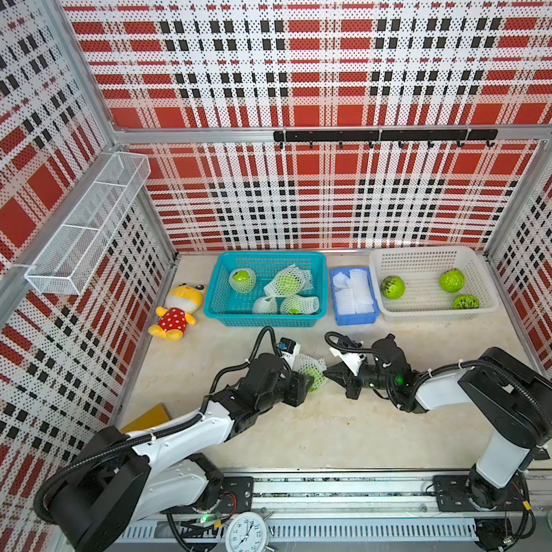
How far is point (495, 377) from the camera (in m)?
0.546
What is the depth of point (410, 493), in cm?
75.8
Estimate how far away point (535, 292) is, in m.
1.030
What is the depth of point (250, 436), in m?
0.837
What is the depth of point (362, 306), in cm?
103.4
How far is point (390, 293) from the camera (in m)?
1.047
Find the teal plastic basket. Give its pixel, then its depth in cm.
(271, 288), 100.0 cm
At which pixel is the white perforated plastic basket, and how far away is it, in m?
(431, 299), 1.098 m
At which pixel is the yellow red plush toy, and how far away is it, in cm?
(185, 299), 101.4 cm
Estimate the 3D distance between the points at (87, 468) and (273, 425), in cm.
48.1
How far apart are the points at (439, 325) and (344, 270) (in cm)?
34.4
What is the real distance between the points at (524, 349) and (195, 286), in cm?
102.7
